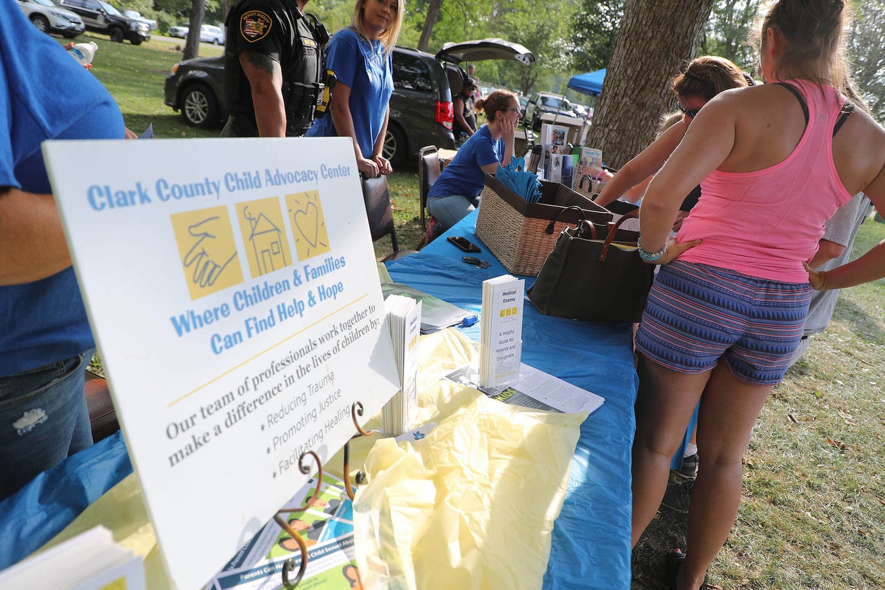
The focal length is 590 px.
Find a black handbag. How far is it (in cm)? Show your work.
Location: (594, 275)
Edge pixels: (527, 293), (652, 265)
Size in pixels = sqrt((652 - 527)**2 + (293 - 265)**2) = 128 px
Real size ~ 32.9 cm
Depth = focal length * real size / size in pixels = 590 * 32.9 / 128 = 151.6 cm
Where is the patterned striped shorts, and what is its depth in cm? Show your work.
Location: (723, 322)
Edge pixels: (643, 315), (801, 329)
Size in pixels = sqrt((801 - 643)**2 + (329 - 315)**2) = 159 px
Real size ~ 32.3 cm
Depth = focal length * real size / size in pixels = 590 * 32.3 / 159 = 119.9 cm
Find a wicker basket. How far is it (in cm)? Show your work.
Location: (529, 222)
Edge pixels: (476, 235), (607, 210)
Size in pixels = sqrt((607 - 476)**2 + (235 - 210)**2) = 133 px
Real size ~ 41.1 cm
Depth = focal length * real size / size in pixels = 590 * 41.1 / 133 = 182.3 cm
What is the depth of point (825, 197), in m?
1.149
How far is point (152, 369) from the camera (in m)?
0.667
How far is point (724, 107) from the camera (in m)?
1.110
